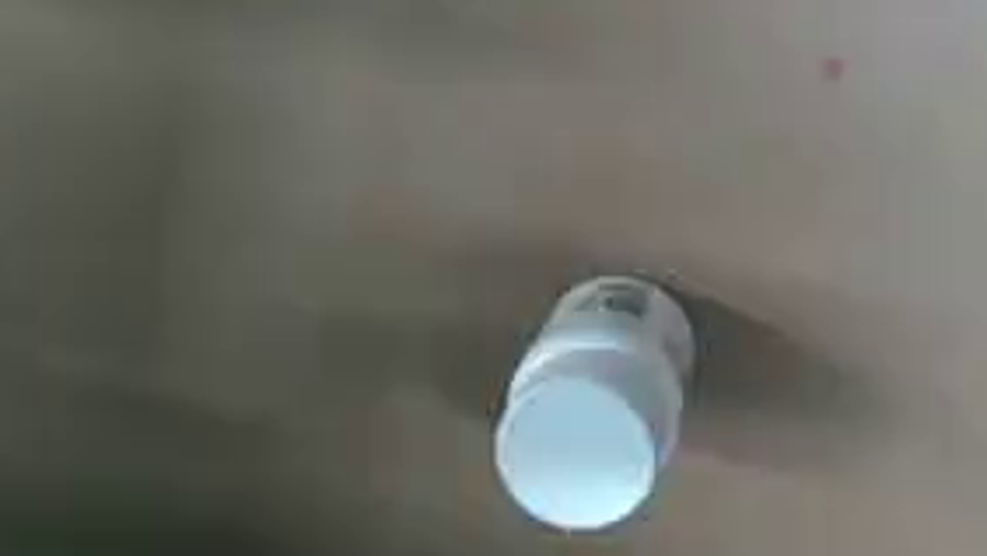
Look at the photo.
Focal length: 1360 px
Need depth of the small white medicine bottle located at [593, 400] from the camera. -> 24.4 centimetres
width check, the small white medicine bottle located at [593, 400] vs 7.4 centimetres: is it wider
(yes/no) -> no
